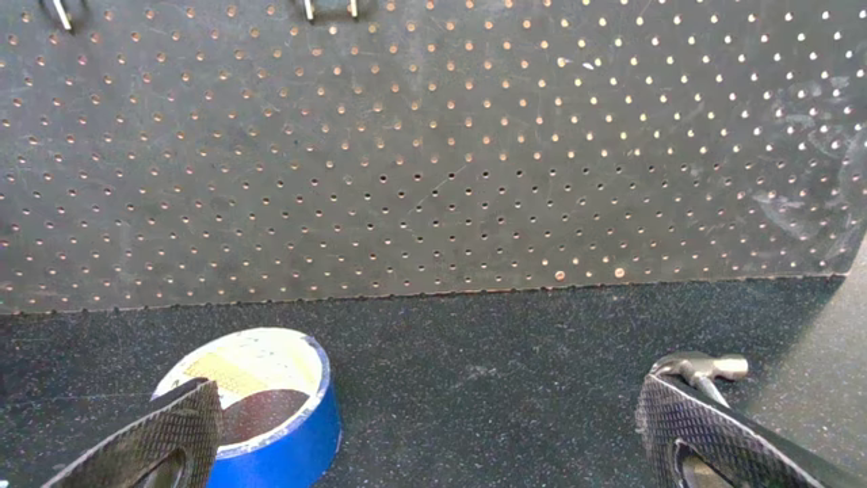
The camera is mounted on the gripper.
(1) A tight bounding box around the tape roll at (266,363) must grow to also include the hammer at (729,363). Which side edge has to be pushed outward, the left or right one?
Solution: Right.
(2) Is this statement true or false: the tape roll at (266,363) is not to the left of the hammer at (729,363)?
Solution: False.
